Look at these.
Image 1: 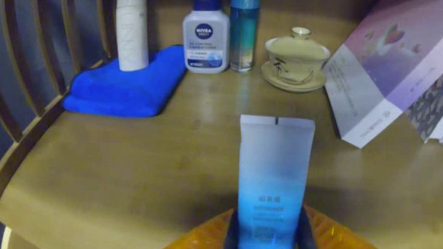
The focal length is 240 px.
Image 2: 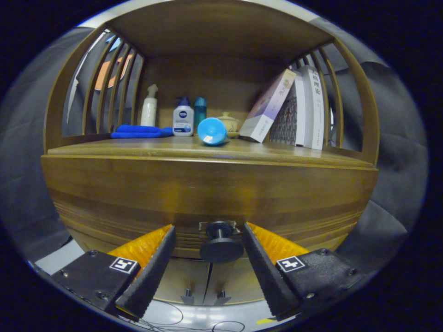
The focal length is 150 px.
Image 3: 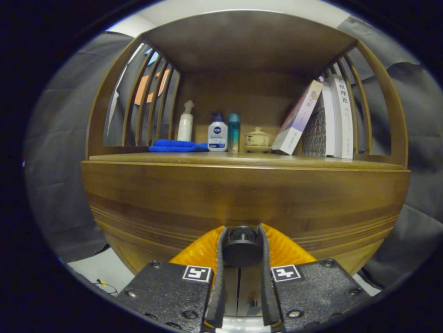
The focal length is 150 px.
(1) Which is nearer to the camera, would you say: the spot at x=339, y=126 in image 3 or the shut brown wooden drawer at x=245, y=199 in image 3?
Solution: shut brown wooden drawer at x=245, y=199 in image 3
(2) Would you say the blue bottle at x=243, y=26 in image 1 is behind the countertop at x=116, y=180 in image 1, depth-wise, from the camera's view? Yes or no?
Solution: Yes.
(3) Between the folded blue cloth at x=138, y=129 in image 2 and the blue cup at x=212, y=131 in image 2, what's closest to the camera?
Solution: blue cup
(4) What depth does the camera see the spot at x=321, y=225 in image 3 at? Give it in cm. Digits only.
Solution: 12.4
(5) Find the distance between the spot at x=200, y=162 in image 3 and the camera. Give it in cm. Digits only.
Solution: 14.4
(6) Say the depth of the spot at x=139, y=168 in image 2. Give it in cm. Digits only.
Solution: 11.3
